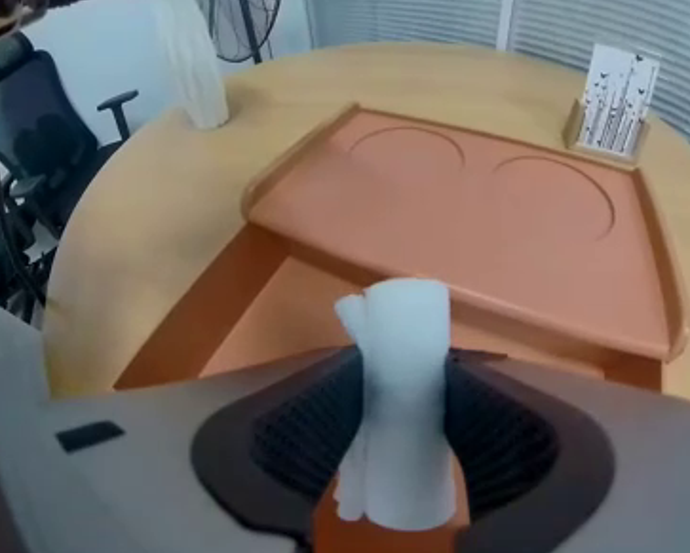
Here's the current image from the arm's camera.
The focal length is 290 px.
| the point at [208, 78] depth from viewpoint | 350 mm |
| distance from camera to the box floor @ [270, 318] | 204 mm |
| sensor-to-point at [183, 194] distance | 315 mm |
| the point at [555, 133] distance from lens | 293 mm |
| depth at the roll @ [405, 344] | 110 mm |
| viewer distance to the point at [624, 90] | 191 mm |
